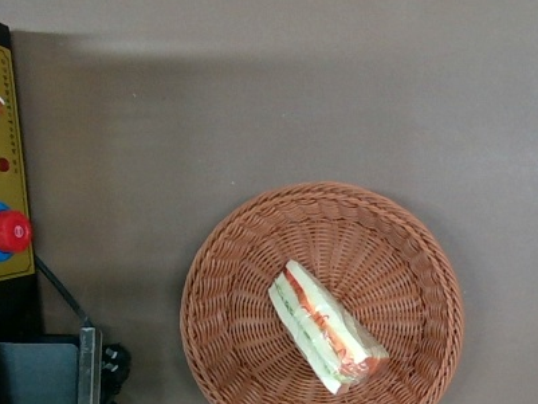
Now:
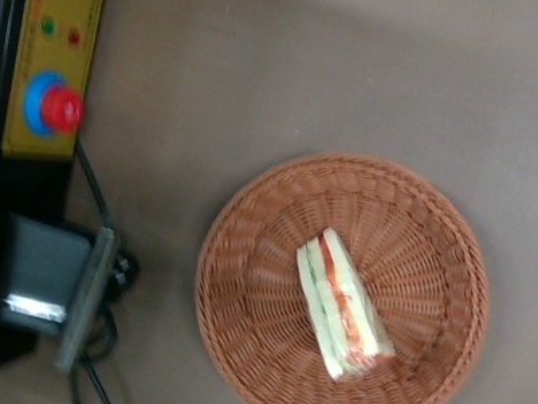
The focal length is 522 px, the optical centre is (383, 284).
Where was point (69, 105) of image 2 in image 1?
[17, 227]
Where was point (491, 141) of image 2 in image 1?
[411, 133]
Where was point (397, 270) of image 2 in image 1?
[366, 278]
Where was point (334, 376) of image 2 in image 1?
[336, 392]
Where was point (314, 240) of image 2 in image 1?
[280, 276]
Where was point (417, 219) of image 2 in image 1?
[368, 225]
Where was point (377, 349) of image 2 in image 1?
[366, 354]
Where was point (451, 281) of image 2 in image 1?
[417, 271]
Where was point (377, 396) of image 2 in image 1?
[387, 400]
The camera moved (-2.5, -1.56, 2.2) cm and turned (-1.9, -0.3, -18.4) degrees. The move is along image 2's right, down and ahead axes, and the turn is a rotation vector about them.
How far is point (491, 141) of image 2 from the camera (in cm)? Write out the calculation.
Same point in image 1: (411, 133)
Lens distortion: small
Without the rotation = (411, 133) rotated by (1.9, 0.3, 18.4) degrees = (463, 132)
Disparity in x = 463 - 491 = -28 px
Pixels from centre = 463 - 383 = 80 px
Depth = (focal length * move right - pixels from centre * move ahead) / disparity = (522 * (-2.5) - 80 * 2.2) / (-28) = (-1305 - 176) / (-28) = -1481 / (-28) = 52.9 cm
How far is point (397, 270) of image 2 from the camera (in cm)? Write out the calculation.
Same point in image 1: (366, 278)
Lens distortion: small
Without the rotation = (366, 278) rotated by (1.9, 0.3, 18.4) degrees = (374, 256)
Disparity in x = 374 - 397 = -23 px
Pixels from centre = 374 - 383 = -9 px
Depth = (focal length * move right - pixels from centre * move ahead) / disparity = (522 * (-2.5) - (-9) * 2.2) / (-23) = (-1305 - (-19.8)) / (-23) = -1285.2 / (-23) = 55.9 cm
